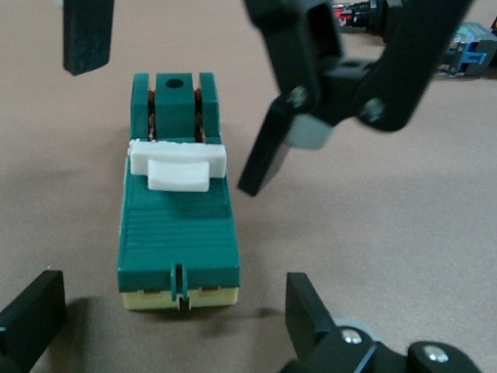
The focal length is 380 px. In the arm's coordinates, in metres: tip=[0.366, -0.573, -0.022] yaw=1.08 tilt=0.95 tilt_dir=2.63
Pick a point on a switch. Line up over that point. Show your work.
Switch: at (175, 206)
Spot straight below the gripper: (173, 293)
Error right in the picture ~ 0.001 m
Error up in the picture ~ 0.014 m
Picture right, in the arm's axes = (cos(yaw), sin(yaw)) = (cos(1.08), sin(1.08)) = (0.471, 0.882)
Picture up, in the arm's axes = (-sin(yaw), cos(yaw)) = (-0.882, 0.471)
Move = error right * picture right + error up * picture up = 0.001 * (0.471, 0.882) + 0.014 * (-0.882, 0.471) = (-0.012, 0.007) m
Goal = tip + move = (0.366, -0.573) + (-0.012, 0.007) = (0.354, -0.566) m
Length of the move = sqrt((-0.012)**2 + 0.007**2) = 0.014 m
Lined up to begin with (within 0.02 m)? 0.014 < 0.02, so yes
